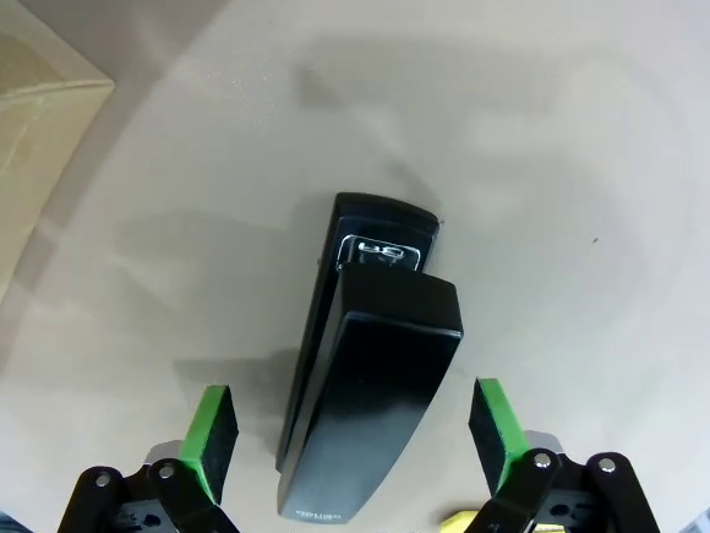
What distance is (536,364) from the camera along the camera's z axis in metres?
0.164

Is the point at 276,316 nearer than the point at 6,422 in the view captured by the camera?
Yes

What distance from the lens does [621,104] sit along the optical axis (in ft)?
0.405

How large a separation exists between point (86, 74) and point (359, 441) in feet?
0.418

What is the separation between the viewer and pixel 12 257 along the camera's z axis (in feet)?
0.420

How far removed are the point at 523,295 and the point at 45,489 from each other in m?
0.271

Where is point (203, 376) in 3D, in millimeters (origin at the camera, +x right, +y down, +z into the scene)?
(-57, 42, 158)

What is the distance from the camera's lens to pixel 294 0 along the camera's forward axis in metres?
0.109

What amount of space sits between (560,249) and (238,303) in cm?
11.2

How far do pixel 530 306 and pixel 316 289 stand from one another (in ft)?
0.253

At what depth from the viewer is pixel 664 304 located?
156mm

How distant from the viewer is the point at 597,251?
0.475ft

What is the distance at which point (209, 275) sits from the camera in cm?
14.2

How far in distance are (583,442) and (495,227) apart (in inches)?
5.06

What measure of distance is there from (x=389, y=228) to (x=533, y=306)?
0.212 feet

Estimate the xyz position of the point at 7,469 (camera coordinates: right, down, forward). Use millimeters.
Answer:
(-205, 121, 185)

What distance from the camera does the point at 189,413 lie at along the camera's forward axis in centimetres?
16.6

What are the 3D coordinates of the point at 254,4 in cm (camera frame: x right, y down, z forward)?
(-2.8, -7.4, 10.9)

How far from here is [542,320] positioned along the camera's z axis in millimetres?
155

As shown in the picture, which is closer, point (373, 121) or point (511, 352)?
point (373, 121)

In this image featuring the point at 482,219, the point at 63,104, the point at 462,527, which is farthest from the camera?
the point at 462,527

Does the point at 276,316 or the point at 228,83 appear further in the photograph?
the point at 276,316

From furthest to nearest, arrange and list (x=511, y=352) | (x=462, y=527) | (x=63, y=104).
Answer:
(x=462, y=527)
(x=511, y=352)
(x=63, y=104)
